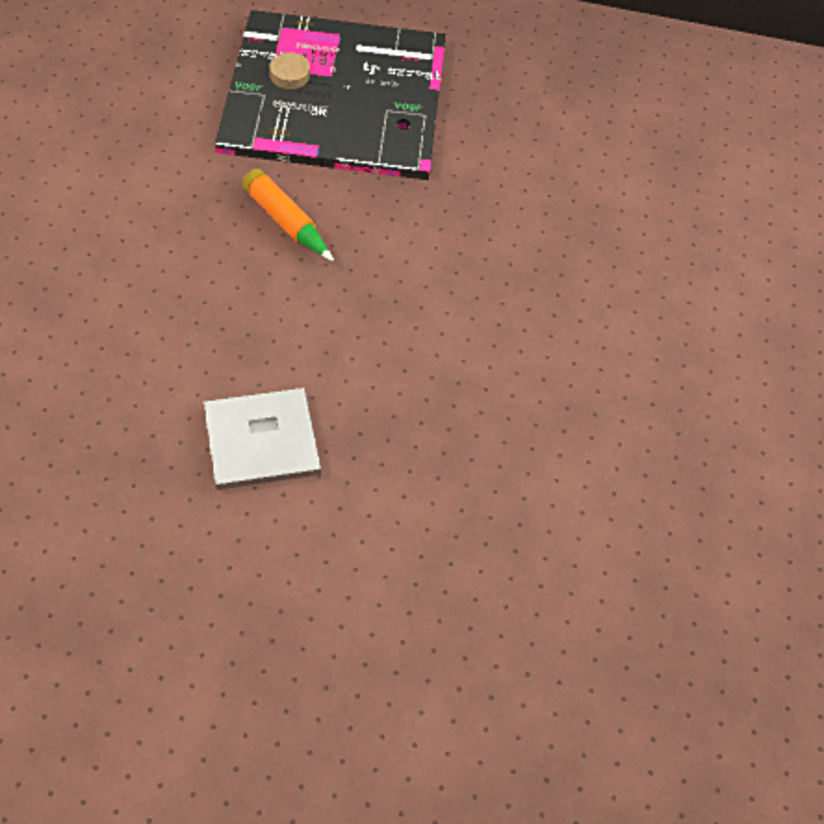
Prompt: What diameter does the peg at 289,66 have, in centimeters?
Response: 2.9

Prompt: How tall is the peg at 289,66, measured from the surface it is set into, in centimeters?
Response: 0.8

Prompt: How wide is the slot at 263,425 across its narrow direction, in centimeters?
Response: 0.9

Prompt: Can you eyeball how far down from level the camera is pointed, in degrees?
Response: 59

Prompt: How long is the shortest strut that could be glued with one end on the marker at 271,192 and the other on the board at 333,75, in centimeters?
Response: 2.2

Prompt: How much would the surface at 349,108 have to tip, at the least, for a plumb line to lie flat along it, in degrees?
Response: 90

